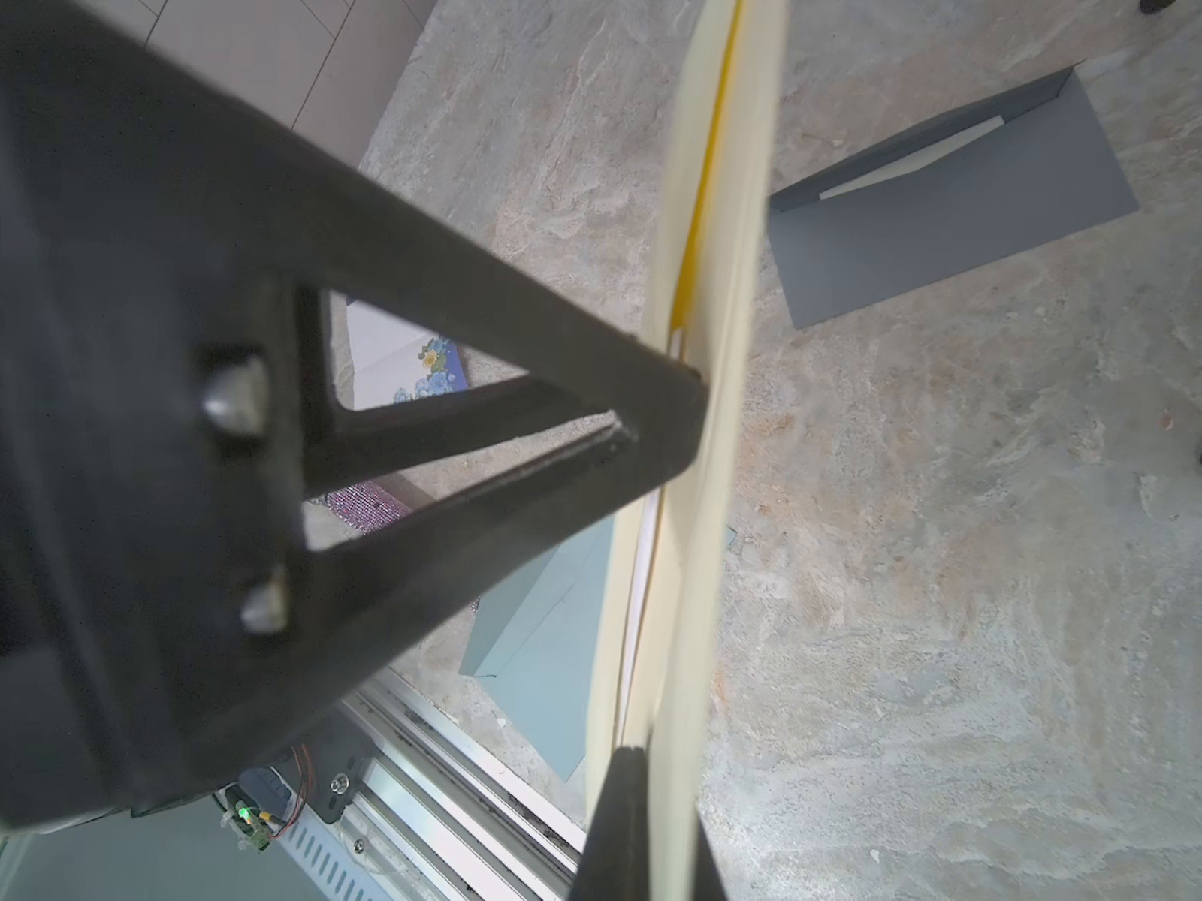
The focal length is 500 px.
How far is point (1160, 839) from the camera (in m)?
0.275
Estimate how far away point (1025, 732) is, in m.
0.302
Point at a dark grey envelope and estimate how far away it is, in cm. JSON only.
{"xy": [1035, 182], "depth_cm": 35.5}
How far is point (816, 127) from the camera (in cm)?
41.5
